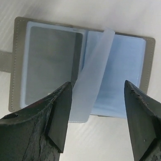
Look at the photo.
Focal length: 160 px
from the fingertips, is the translucent leaf located at (x=92, y=82) under 0.02 metres away
Write 1 for yes and 0 for no.
Answer: 0
Should the hand be moved left or right to match up with the pale grey card located at (x=52, y=65)? Tell me briefly.
Answer: Going by the photo, left.
Tool tip moves 0.05 metres along its heading. Still short of the pale grey card located at (x=52, y=65) afterwards? Write 1 for yes and 0 for no.
Answer: 0
